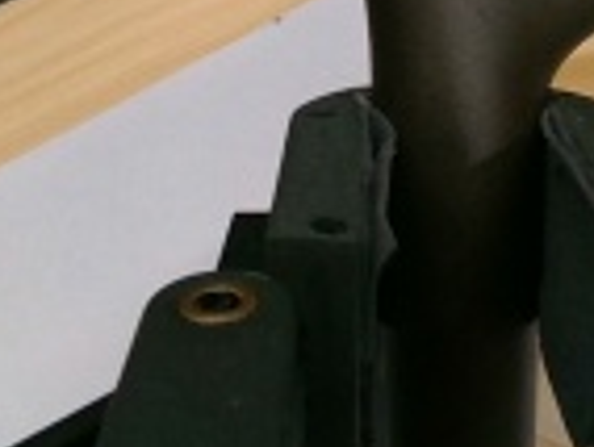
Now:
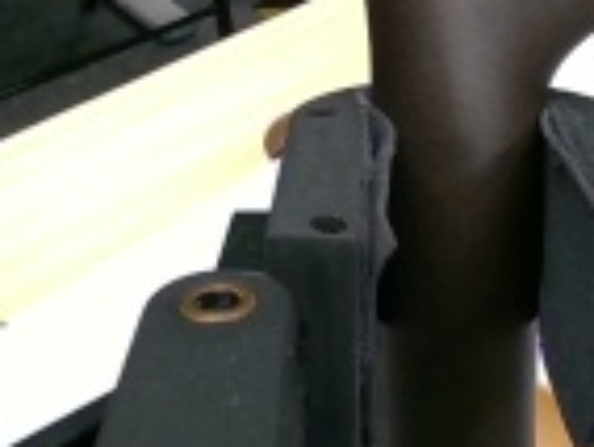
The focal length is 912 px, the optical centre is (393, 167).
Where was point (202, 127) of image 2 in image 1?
out of view
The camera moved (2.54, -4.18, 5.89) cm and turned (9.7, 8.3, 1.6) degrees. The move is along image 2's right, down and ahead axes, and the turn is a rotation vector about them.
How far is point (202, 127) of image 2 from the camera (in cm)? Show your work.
Match in image 1: out of view, so can't triangulate
Depth by eye: about 36.8 cm
